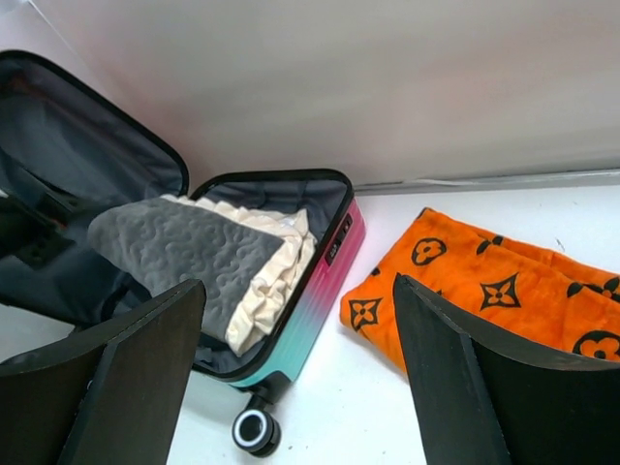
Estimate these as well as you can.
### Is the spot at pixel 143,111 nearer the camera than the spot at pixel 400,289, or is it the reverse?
the spot at pixel 400,289

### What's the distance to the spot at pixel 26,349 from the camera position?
746 millimetres

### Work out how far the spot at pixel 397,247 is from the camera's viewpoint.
630 millimetres

